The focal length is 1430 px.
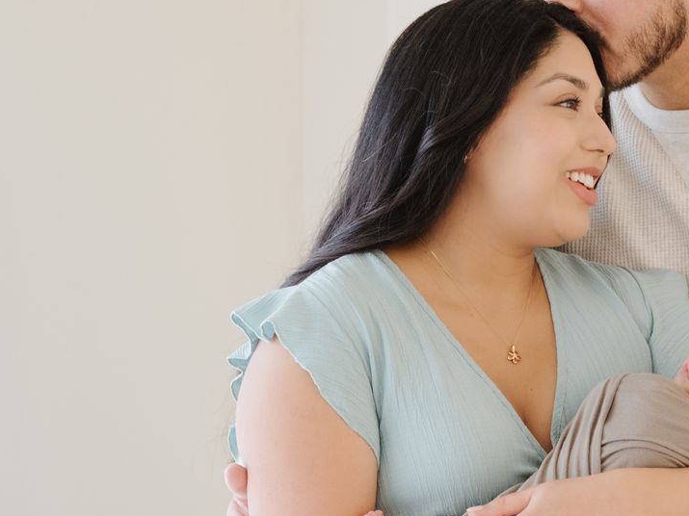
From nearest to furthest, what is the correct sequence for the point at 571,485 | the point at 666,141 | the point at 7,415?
1. the point at 571,485
2. the point at 666,141
3. the point at 7,415

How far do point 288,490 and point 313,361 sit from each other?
12cm

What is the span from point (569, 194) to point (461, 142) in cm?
12

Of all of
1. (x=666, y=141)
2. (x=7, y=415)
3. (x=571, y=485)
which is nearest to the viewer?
(x=571, y=485)

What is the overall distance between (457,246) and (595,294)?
0.16 m

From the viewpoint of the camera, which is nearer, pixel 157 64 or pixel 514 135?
pixel 514 135

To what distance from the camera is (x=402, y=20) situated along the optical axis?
8.64 feet

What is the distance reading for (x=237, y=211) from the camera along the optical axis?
2.60m

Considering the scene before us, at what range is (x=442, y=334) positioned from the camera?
1379mm

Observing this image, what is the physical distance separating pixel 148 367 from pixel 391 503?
109 centimetres

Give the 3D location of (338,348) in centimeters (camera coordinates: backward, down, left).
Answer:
(-133, 8, 0)

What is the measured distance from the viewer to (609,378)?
1363 millimetres

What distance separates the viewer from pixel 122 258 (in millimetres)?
2334

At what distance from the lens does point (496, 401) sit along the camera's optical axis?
4.48 feet

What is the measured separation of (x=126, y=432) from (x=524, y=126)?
1144mm

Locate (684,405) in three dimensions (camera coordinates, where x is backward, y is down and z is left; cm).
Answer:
(-134, 14, -32)

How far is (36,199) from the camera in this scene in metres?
2.17

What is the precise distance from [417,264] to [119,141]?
98cm

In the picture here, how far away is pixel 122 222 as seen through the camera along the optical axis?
2333 millimetres

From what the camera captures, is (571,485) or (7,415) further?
(7,415)

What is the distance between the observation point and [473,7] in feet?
4.73

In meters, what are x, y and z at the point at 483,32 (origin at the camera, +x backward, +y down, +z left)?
(-1.42, -0.22, -0.14)

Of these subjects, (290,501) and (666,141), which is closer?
(290,501)
